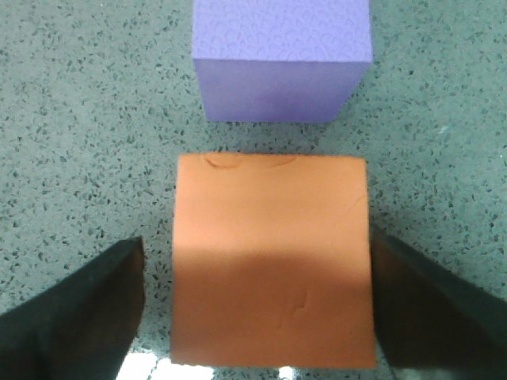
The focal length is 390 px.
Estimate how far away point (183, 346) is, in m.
0.110
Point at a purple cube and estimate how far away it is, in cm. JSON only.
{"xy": [275, 59], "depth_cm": 12.9}
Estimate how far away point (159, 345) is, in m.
0.165
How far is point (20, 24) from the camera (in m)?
0.196
